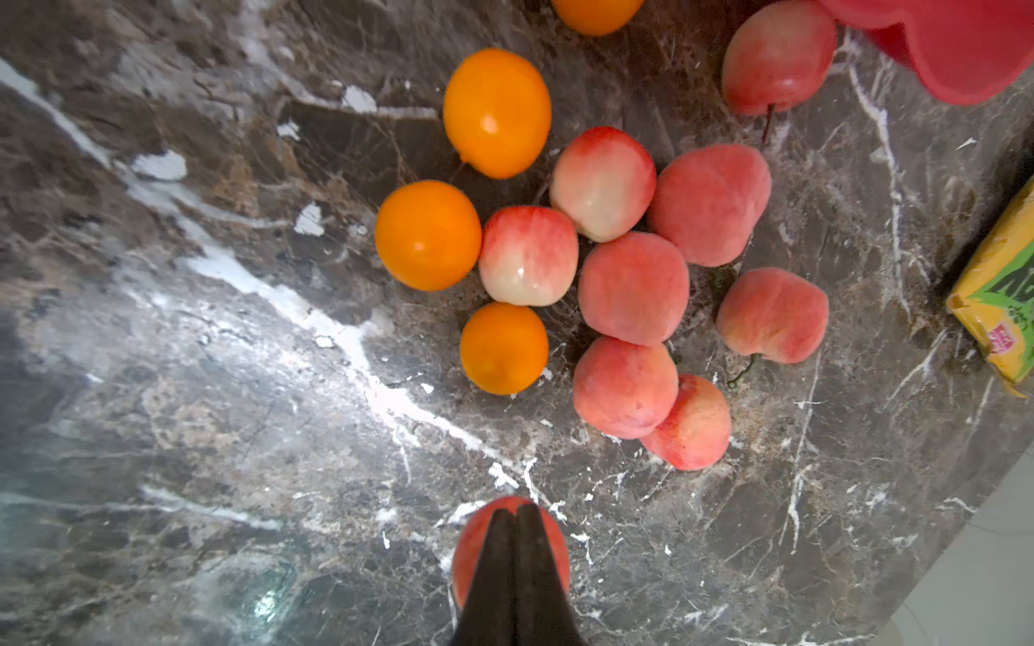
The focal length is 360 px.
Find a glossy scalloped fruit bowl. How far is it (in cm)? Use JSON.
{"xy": [938, 41], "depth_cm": 11.8}
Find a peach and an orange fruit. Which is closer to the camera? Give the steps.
Peach: at (626, 378), depth: about 13.6 cm
Orange fruit: at (497, 111), depth: about 10.1 cm
Comparison: 10.1 < 13.6
Answer: orange fruit
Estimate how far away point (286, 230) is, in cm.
11.9
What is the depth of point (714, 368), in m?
0.202
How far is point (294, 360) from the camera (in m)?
0.131
